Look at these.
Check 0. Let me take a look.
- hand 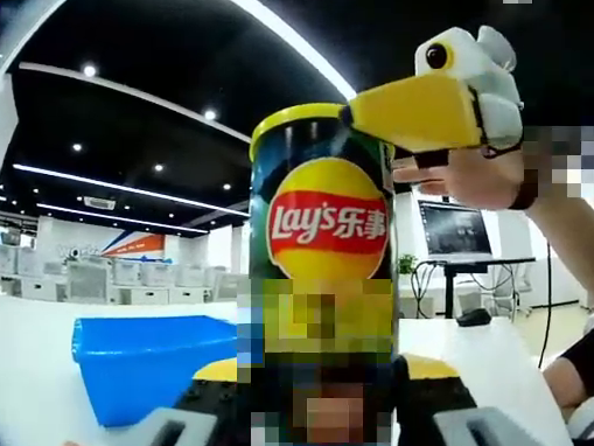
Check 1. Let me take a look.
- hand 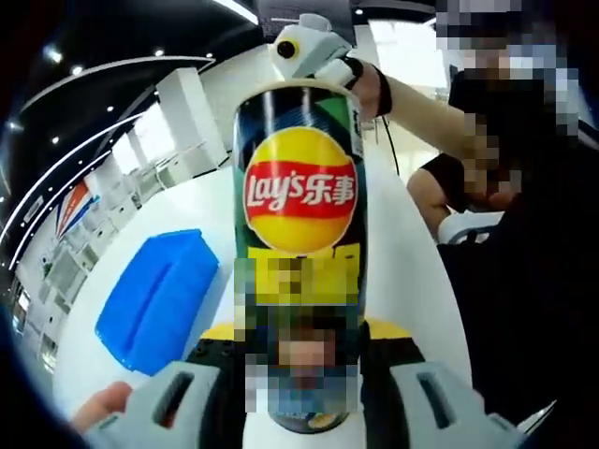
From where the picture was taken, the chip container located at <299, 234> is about 3 inches away.
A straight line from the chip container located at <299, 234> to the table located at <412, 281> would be 7 inches long.
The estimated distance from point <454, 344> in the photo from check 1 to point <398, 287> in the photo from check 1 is 4 inches.
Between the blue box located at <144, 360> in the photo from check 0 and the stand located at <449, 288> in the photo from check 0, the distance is 37 inches.
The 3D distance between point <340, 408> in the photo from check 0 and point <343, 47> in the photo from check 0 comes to 103 inches.
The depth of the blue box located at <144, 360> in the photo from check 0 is 6 inches.
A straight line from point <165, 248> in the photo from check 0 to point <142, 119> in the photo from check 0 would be 168 inches long.
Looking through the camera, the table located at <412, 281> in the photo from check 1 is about 8 inches away.
